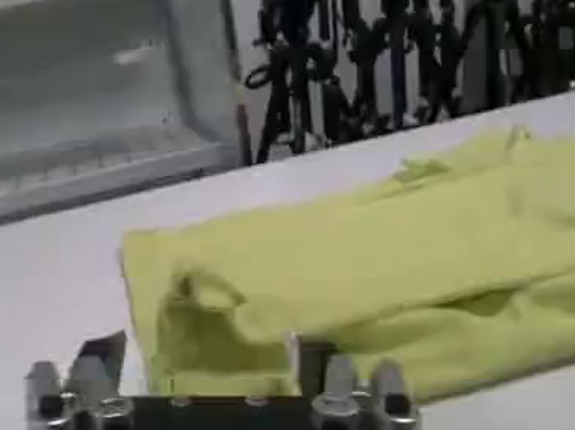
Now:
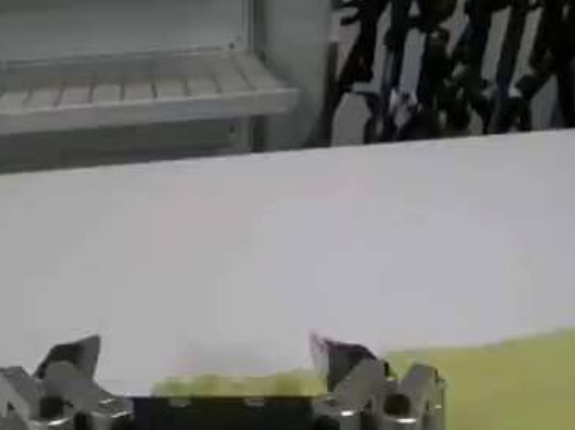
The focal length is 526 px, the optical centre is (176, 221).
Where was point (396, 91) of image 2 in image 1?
[310, 134]
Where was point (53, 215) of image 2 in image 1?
[18, 249]
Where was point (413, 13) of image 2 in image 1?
[310, 67]
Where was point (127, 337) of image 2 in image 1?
[80, 303]
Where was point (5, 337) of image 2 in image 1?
out of view
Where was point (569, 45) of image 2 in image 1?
[449, 76]
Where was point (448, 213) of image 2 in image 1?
[320, 194]
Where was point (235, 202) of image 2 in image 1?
[161, 216]
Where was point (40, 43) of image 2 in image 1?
out of view
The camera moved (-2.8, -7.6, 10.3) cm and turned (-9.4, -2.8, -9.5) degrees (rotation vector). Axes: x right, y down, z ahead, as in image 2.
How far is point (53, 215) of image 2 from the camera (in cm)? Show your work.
Same point in image 1: (18, 249)
Lens distortion: small
Without the rotation = (18, 249) rotated by (9.4, 2.8, 9.5) degrees = (49, 139)
Shift in y = 139 - 215 = -76 px
Pixels from centre = 139 - 221 = -82 px
Depth = (focal length × move down - pixels from centre × move ahead) / shift = (526 × (-7.6) - (-82) × 10.3) / (-76) = (-3997.6 - (-844.6)) / (-76) = -3153 / (-76) = 41.5 cm
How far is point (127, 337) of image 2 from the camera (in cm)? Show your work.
Same point in image 1: (80, 303)
Lens distortion: small
Without the rotation = (80, 303) rotated by (9.4, 2.8, 9.5) degrees = (102, 202)
Shift in y = 202 - 337 = -135 px
Pixels from centre = 202 - 221 = -19 px
Depth = (focal length × move down - pixels from centre × move ahead) / shift = (526 × (-7.6) - (-19) × 10.3) / (-135) = (-3997.6 - (-195.7)) / (-135) = -3801.9 / (-135) = 28.2 cm
